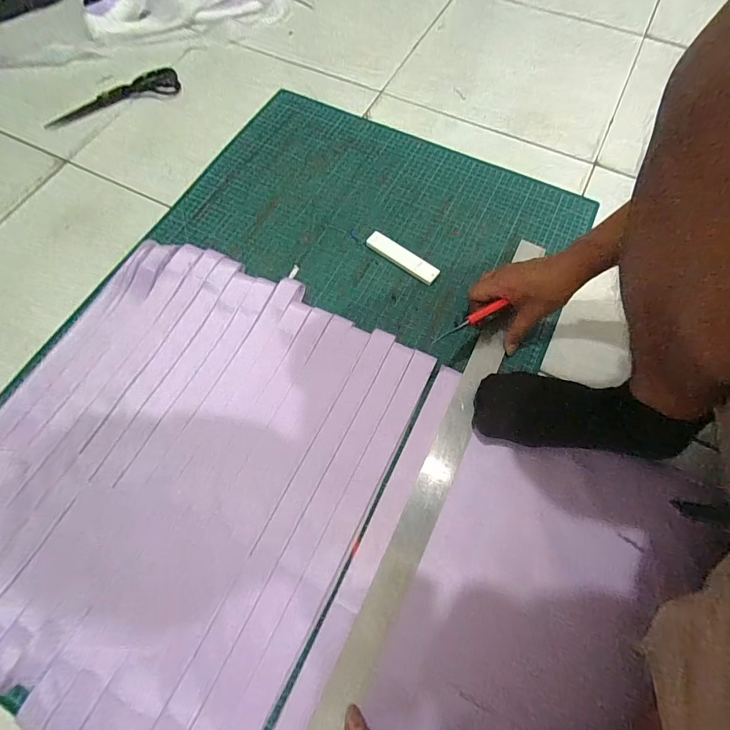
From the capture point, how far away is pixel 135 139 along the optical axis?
64.0cm

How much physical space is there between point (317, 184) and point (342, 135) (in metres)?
0.111

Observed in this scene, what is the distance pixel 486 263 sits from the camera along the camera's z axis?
544 mm

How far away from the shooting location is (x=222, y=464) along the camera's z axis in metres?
0.433

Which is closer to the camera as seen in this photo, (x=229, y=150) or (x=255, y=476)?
(x=255, y=476)

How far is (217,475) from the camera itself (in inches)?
16.89

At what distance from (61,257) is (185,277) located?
20.6cm

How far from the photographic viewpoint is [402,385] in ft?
1.552

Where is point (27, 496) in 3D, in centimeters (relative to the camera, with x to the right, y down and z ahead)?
(-37.3, 14.5, 41.0)

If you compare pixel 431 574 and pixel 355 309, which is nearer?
pixel 431 574

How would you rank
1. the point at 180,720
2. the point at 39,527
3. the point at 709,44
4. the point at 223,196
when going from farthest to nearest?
the point at 223,196, the point at 39,527, the point at 180,720, the point at 709,44

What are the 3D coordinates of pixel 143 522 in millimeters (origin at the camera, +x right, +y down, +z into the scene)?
(-243, 172, 407)

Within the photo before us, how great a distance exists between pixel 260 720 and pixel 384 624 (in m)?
0.141

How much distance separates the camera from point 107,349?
0.490 meters

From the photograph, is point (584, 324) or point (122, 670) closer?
point (122, 670)

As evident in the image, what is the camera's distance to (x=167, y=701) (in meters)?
0.346

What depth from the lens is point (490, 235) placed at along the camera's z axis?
56.7cm

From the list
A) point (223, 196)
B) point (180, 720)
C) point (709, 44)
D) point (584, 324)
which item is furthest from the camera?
point (223, 196)

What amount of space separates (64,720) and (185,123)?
82.0 centimetres

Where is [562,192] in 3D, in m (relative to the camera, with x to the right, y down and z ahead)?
(0.317, -0.277, 0.595)

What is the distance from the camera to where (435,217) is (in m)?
0.579

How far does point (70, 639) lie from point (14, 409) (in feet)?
0.903

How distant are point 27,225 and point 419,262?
0.601m
